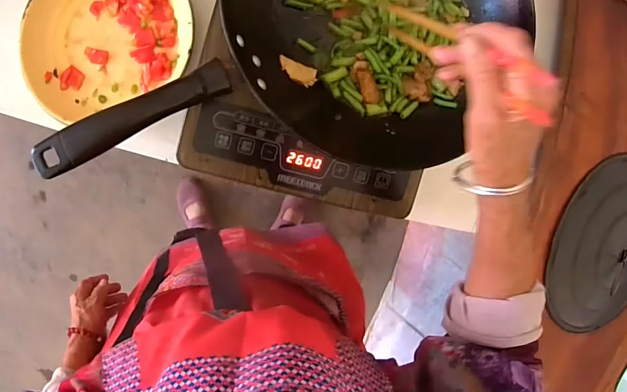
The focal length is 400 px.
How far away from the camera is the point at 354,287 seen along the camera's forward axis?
584 mm

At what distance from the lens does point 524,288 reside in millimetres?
290

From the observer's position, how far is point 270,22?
362mm

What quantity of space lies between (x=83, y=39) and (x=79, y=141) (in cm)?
23.5

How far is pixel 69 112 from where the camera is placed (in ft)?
1.434

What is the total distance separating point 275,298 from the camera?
397mm

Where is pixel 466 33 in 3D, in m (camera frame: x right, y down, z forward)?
(0.104, -0.103, 0.237)

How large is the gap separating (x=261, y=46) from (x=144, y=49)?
174mm

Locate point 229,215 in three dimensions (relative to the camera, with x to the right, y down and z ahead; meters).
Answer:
(-0.251, 0.060, 1.187)

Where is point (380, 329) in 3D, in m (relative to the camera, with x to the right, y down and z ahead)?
(0.218, 0.427, 1.221)

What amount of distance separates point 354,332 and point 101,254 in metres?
1.009

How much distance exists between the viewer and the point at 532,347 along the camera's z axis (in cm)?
29.8

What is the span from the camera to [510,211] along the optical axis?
0.267 meters

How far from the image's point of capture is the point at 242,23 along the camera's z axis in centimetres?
32.9

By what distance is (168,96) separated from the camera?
0.298m
